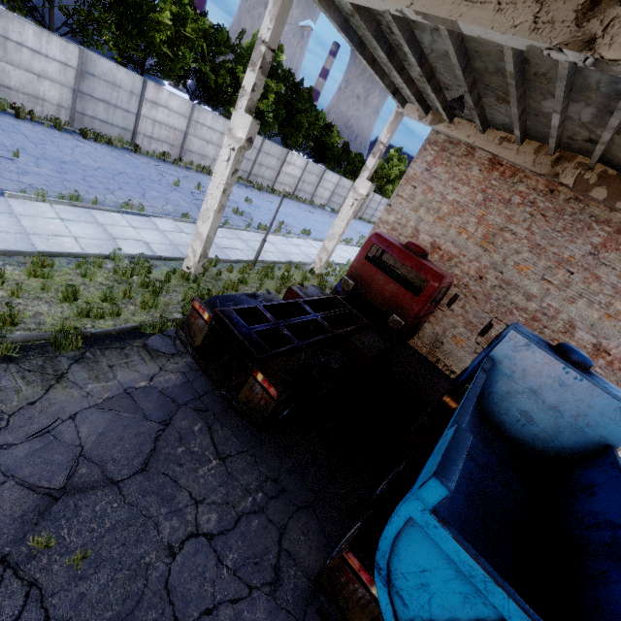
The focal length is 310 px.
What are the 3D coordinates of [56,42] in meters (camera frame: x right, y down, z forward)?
(-11.20, -11.85, 13.71)

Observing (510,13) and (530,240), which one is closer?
(510,13)

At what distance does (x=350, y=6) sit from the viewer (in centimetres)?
689

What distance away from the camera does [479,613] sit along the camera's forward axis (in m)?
2.54

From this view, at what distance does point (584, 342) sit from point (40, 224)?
55.5 feet

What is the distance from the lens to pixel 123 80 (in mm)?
16266

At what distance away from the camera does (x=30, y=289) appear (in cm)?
645

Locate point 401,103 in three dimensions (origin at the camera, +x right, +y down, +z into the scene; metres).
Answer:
(3.47, -7.93, 11.89)

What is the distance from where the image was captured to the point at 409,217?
13.3 m

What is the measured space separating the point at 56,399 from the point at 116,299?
3.05 metres

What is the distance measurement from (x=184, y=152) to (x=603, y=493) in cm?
2464

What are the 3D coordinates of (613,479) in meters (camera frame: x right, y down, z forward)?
(5.25, 2.93, 5.37)

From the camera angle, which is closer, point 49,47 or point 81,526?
point 81,526

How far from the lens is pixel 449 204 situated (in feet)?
40.4

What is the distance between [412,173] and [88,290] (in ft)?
40.3

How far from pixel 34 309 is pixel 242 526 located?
223 inches

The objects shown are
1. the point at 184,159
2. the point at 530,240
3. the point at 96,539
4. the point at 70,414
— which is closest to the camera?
the point at 96,539

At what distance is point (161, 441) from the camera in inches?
201

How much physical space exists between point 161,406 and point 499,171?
1301 centimetres

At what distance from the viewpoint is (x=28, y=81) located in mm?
13938

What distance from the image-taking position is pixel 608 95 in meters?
6.26

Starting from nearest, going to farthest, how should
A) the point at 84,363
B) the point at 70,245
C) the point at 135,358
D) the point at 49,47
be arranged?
the point at 84,363
the point at 135,358
the point at 70,245
the point at 49,47
